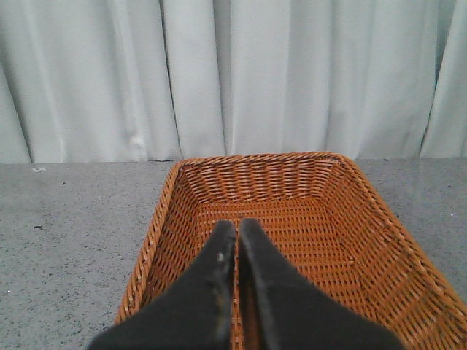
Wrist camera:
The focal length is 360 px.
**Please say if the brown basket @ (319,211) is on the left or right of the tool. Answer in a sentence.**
With the gripper as reference, the brown basket sits to the right.

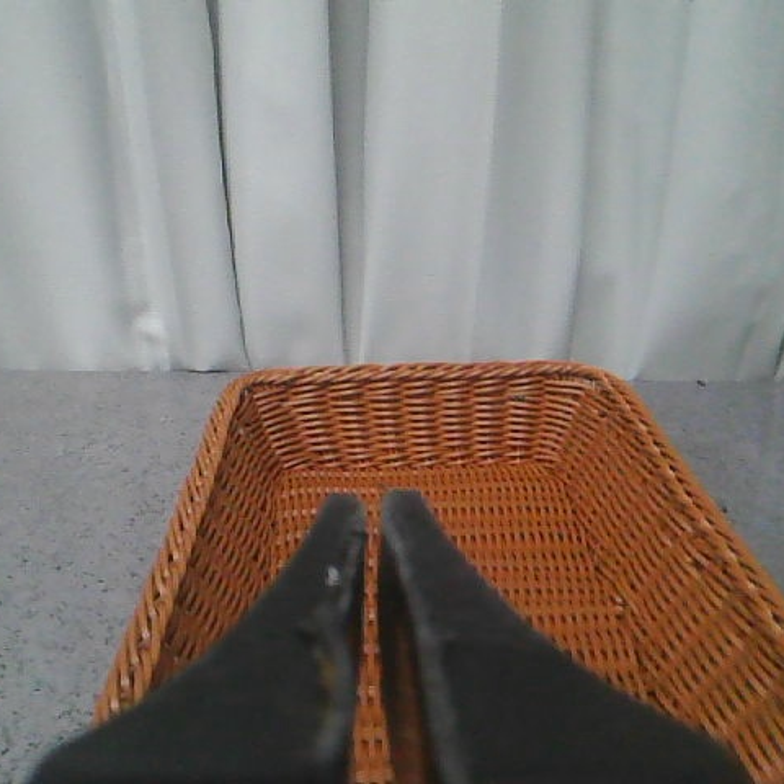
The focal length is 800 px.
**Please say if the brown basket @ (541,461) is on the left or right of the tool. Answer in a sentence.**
With the gripper as reference, the brown basket sits to the right.

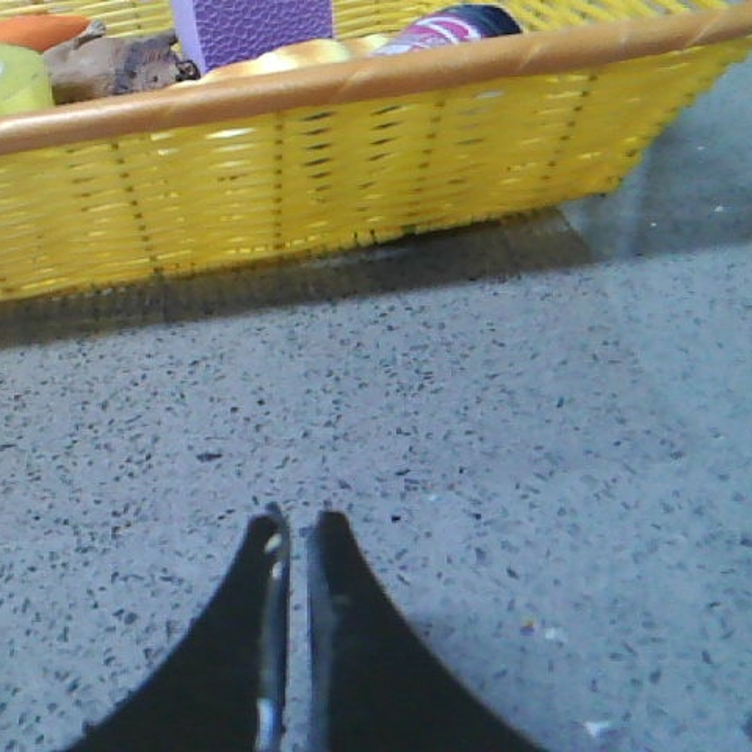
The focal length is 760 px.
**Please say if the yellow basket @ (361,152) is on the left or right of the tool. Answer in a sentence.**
With the gripper as reference, the yellow basket sits to the right.

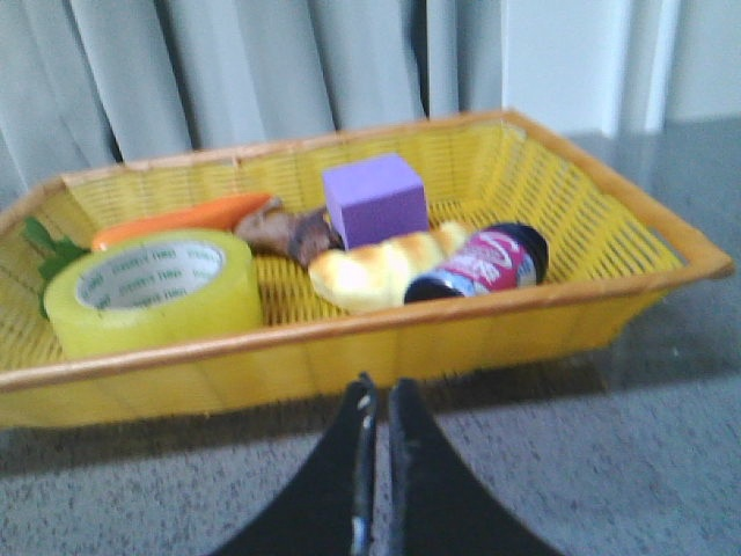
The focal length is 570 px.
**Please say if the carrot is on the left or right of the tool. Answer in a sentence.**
With the gripper as reference, the carrot sits to the left.

